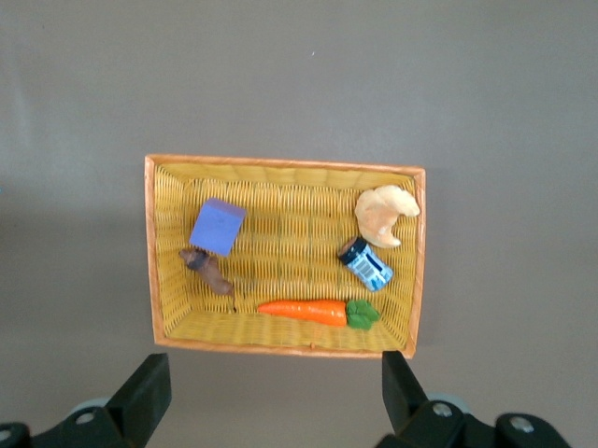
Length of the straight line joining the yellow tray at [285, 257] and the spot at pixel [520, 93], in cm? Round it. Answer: About 44 cm apart.
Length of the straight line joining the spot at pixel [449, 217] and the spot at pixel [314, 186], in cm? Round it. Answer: About 22 cm apart.
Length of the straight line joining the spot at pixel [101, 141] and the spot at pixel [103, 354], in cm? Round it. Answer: About 36 cm apart.
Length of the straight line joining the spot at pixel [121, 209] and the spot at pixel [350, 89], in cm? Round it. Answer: About 41 cm apart.
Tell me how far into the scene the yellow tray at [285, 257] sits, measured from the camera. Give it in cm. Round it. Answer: Depth: 58 cm.
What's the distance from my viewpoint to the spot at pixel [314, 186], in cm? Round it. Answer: It's 56 cm away.
